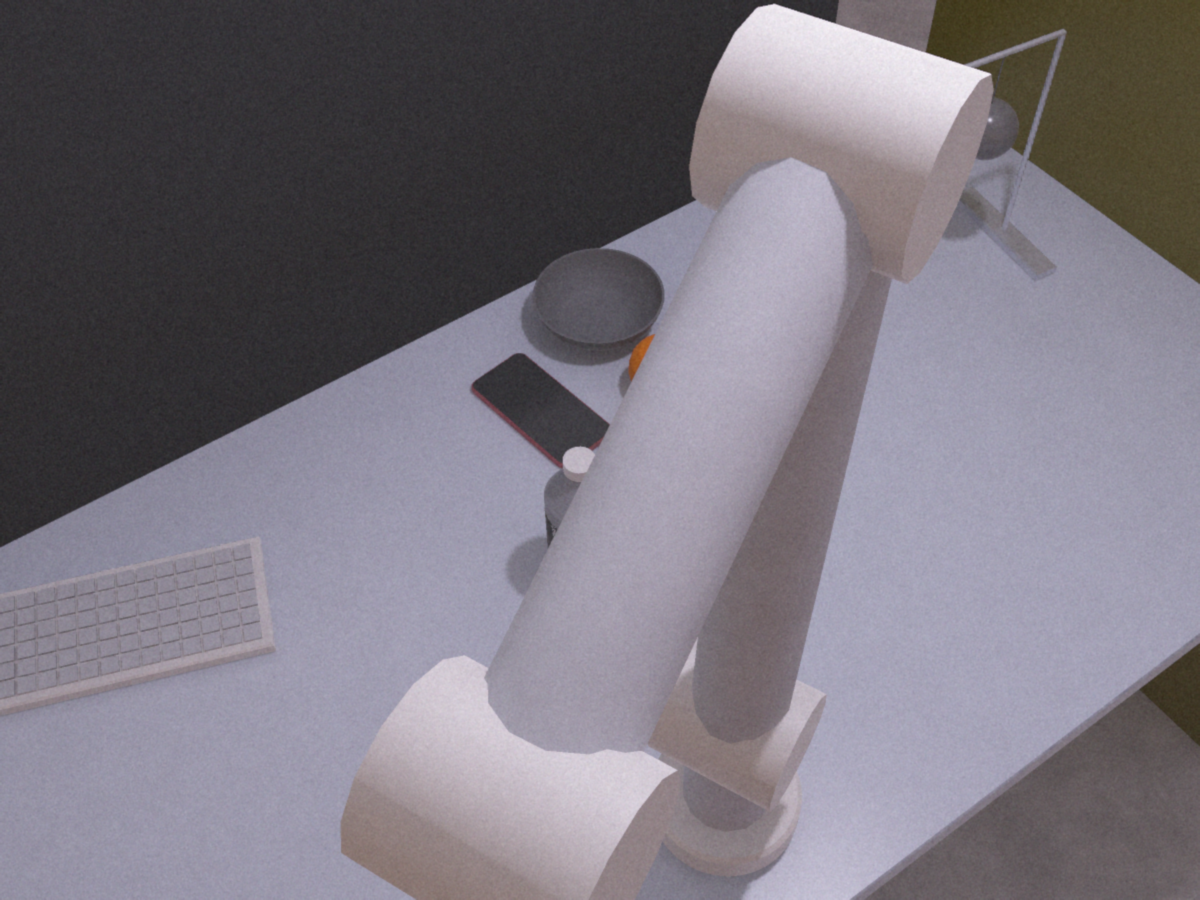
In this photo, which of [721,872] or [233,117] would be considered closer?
[721,872]

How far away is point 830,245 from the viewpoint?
1.924ft

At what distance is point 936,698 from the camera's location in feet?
4.094

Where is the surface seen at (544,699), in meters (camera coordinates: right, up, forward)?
(-0.023, -0.101, 0.546)

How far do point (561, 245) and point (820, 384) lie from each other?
1228 millimetres

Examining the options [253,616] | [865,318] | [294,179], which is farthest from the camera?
[294,179]

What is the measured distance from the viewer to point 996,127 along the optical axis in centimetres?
142.0

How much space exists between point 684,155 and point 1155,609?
944 mm

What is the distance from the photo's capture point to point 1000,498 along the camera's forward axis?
1.386 meters

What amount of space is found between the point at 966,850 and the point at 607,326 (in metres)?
0.934

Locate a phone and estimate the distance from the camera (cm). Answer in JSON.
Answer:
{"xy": [540, 407], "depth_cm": 145.8}

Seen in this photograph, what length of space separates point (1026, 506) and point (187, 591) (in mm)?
845

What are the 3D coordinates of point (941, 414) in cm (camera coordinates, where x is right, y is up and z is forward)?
(36.9, 3.8, 145.5)

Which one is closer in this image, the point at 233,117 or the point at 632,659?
the point at 632,659

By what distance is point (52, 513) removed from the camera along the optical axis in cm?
165.7

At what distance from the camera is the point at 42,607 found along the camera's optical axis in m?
1.301

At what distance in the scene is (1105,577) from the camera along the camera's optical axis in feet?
4.350

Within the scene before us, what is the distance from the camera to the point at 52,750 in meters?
1.228

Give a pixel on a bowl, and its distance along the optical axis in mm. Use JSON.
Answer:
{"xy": [598, 298], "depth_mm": 1562}
